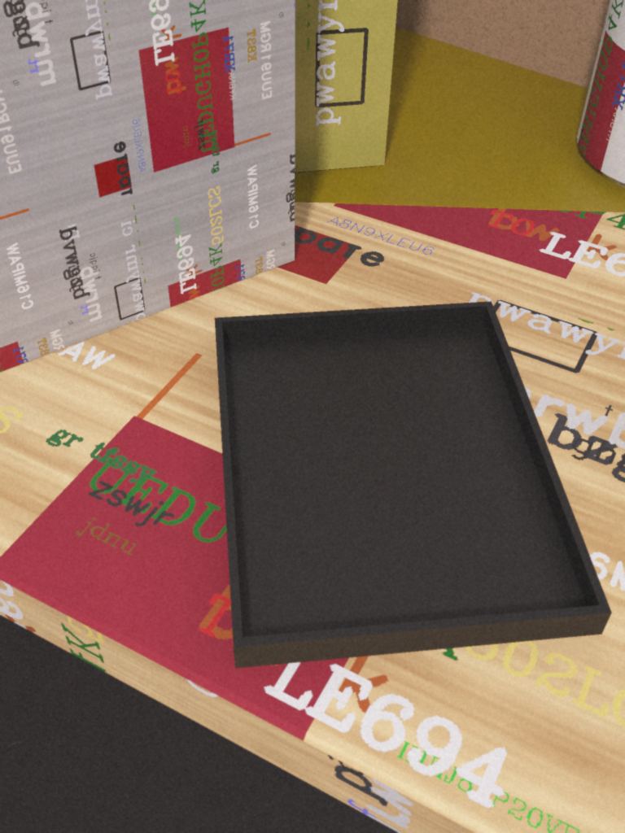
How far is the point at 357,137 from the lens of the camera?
434mm

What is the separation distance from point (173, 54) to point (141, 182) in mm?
46

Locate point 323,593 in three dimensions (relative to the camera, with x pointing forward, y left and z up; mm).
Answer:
(275, -3, -53)

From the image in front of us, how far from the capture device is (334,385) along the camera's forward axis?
33.7 centimetres

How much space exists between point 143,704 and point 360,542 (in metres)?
0.81

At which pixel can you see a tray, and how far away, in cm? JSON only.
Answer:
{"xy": [391, 489], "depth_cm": 30.3}

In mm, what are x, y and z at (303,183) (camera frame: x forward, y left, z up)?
(436, 4, 111)

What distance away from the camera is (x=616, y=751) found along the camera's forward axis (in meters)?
0.25

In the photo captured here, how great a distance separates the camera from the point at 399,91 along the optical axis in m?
0.50

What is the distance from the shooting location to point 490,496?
0.30 metres

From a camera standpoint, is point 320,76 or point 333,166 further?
point 333,166

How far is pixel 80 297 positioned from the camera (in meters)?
0.34

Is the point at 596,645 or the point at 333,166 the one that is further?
the point at 333,166

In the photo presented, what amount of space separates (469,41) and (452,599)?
1.249 feet

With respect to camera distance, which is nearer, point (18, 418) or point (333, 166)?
point (18, 418)

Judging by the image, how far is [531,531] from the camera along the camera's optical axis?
292 millimetres

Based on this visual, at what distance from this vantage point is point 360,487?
0.30 m

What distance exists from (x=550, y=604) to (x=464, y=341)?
0.389 feet
